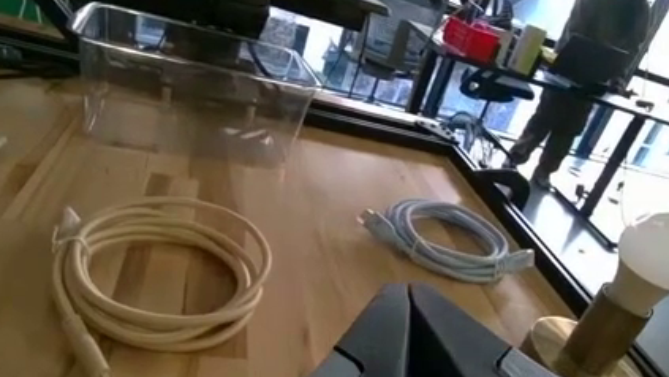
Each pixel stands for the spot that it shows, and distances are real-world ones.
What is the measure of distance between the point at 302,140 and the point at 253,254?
0.280 m

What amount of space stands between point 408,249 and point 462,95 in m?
3.141

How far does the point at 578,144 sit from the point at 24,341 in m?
4.033

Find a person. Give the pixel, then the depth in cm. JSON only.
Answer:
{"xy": [608, 40], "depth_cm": 269.5}

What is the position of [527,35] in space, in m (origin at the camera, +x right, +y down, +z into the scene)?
(0.881, -0.694, 2.317)

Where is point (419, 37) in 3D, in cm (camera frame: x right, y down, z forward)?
(48.6, -84.9, 290.8)

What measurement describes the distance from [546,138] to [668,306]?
3.732 ft

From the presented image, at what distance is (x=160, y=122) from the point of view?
20.84 inches

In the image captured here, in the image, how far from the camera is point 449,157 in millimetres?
785

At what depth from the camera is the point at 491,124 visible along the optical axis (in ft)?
11.899

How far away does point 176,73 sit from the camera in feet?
1.665

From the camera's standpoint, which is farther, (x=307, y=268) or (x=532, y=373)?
(x=307, y=268)

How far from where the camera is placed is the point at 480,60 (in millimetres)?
2374

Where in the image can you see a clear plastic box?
(188, 62)

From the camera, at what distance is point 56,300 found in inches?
12.07

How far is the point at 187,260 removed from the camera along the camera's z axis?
0.396 meters

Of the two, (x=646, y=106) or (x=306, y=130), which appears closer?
(x=306, y=130)

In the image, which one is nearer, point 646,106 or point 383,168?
point 383,168

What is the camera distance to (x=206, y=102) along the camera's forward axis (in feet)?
1.733
